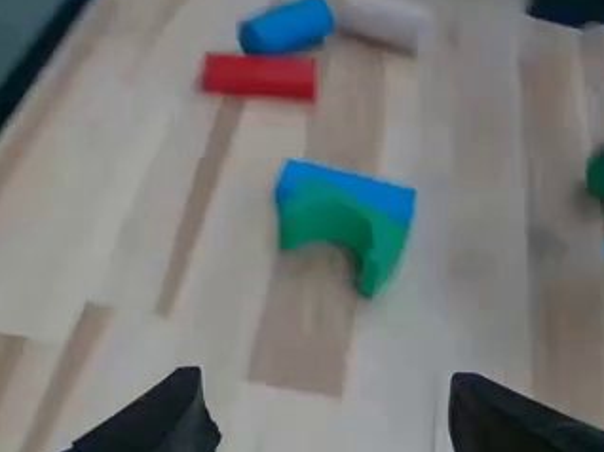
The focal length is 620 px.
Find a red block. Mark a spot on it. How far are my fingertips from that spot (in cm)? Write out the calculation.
Where the fingertips would meet: at (337, 393), depth ≈ 10.9 cm
Red block: at (247, 76), depth ≈ 39.7 cm
Ahead = object depth - fingertip depth = 39.7 - 10.9 = 28.8 cm
Right of the fingertips ≈ -3.0 cm
Down from the fingertips ≈ -15.5 cm
Total distance = √(ahead² + right² + down²) = √(28.8² + (-3.0)² + (-15.5)²) = 32.8 cm
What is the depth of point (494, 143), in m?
0.385
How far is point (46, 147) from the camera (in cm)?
37.4
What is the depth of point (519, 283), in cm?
32.3
